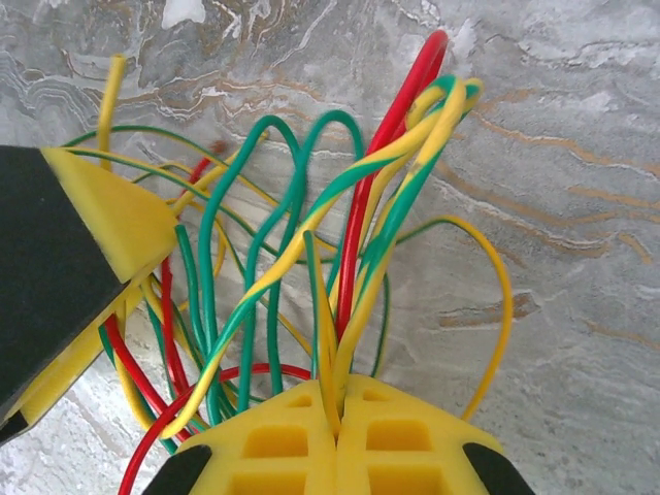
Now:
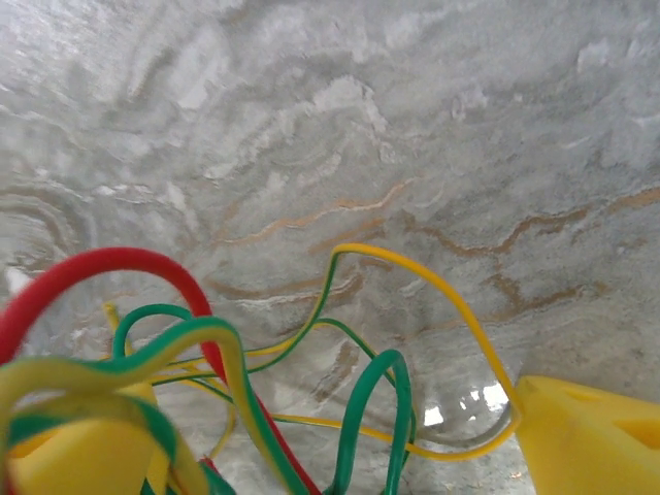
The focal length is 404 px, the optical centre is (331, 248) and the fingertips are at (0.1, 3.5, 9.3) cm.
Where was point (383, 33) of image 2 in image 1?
out of view
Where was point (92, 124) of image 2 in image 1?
out of view
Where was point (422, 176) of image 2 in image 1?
out of view
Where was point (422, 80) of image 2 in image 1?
out of view
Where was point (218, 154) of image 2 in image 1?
[556, 33]
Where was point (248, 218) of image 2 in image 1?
[530, 114]
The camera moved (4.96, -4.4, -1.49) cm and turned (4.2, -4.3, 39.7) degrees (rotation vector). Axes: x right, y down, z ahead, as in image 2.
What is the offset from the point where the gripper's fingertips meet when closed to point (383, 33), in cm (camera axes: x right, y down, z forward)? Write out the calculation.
Same point in image 1: out of view, so can't triangulate
Depth ~ 8.7 cm
Right of the camera = (x - centre x) * depth / focal length = (383 - 331) * 8.7 / 404 = 1.1 cm
Down from the camera = (y - centre y) * depth / focal length = (33 - 248) * 8.7 / 404 = -4.6 cm
Offset = (right, down, depth) - fingertips = (1.1, -4.6, 8.7) - (0.1, 3.5, 9.3) = (1.0, -8.1, -0.6) cm
Would the fingertips close on that exact spot? no
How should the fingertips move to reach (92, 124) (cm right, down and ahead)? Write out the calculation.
Same point in image 1: out of view, so can't triangulate
Depth ~ 13.1 cm
Right of the camera ~ -7.9 cm
Down from the camera ~ -4.1 cm
Offset = (right, down, depth) - fingertips = (-7.9, -4.1, 13.1) - (0.1, 3.5, 9.3) = (-8.0, -7.6, 3.8) cm
Would the fingertips close on that exact spot? no
